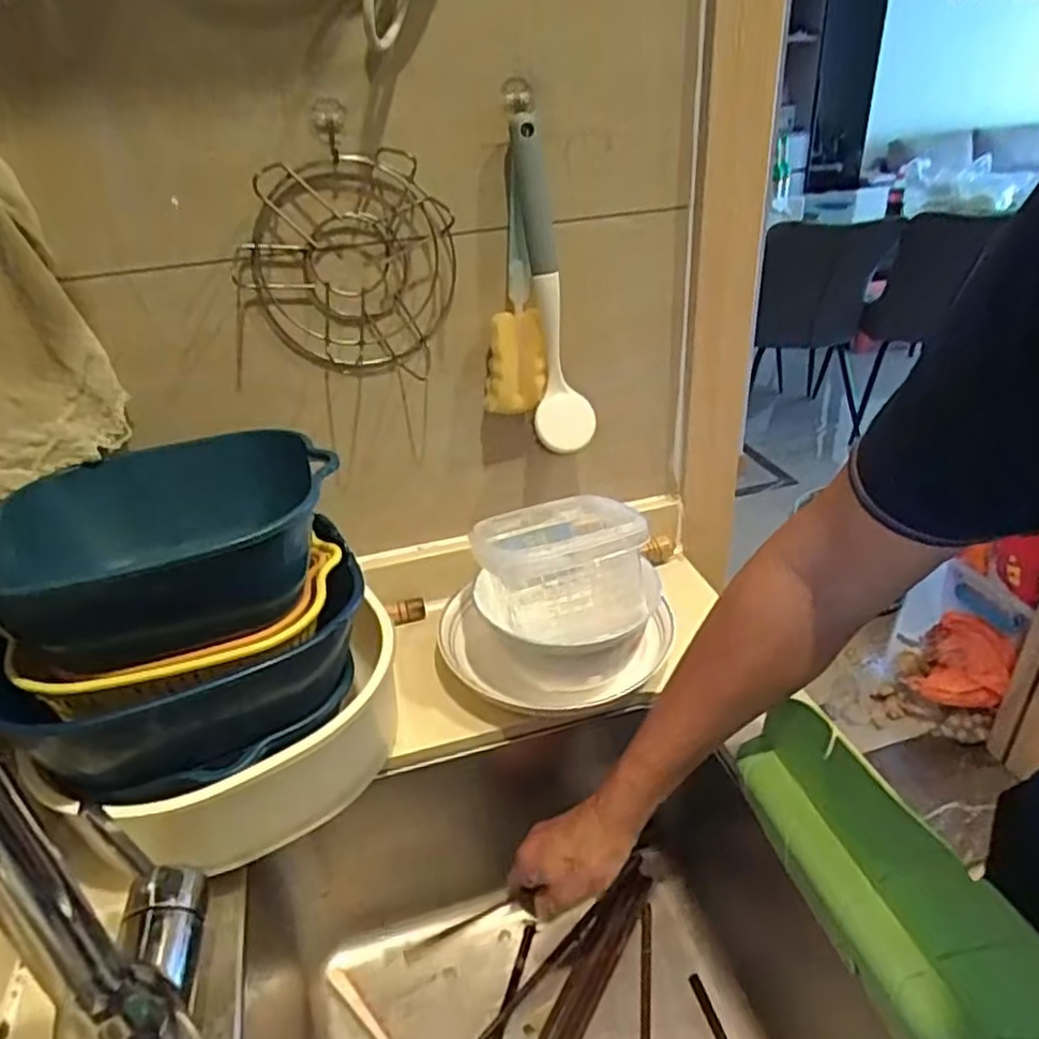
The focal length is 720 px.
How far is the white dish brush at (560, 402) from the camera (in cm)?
59.4
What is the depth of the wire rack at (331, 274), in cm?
56.2
